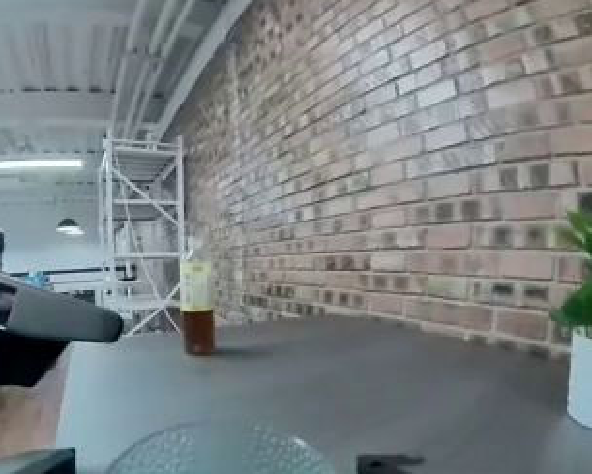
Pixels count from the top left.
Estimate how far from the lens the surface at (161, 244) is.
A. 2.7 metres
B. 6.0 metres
A
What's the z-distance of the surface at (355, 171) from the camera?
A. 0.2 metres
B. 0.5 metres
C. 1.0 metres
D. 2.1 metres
C
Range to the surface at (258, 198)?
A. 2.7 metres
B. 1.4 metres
B
